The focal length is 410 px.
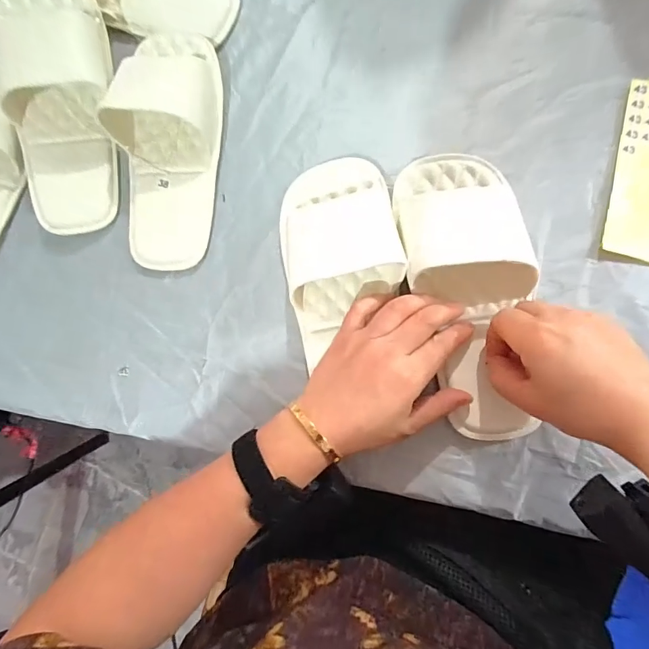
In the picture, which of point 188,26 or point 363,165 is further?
point 188,26

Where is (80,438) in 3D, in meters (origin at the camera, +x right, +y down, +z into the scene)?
(-0.640, 0.298, 1.078)

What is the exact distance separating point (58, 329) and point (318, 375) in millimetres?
276

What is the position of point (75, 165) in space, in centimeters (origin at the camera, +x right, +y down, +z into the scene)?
(-25.7, -16.4, 42.5)

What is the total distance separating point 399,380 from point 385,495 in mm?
186

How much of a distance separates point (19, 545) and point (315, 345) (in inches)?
48.41

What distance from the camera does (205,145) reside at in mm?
387

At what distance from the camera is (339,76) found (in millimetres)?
391

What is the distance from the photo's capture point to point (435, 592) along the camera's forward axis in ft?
1.12

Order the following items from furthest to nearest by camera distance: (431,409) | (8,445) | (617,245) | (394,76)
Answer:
1. (8,445)
2. (394,76)
3. (617,245)
4. (431,409)

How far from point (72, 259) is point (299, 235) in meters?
0.24

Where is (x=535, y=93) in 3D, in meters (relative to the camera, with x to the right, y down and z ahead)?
(0.187, -0.205, 0.365)

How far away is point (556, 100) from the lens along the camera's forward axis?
36.4 centimetres

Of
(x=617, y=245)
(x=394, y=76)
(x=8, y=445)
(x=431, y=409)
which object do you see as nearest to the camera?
(x=431, y=409)

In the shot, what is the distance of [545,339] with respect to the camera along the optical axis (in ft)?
0.86

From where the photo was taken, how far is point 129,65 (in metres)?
0.38

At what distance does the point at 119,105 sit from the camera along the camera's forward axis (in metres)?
0.36

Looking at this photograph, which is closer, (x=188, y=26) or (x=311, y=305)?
(x=311, y=305)

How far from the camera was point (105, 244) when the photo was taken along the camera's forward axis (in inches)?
15.90

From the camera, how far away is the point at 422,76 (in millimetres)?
375

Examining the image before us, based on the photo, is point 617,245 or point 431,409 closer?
point 431,409

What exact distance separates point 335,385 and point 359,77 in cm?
29.0

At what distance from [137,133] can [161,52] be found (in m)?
0.09
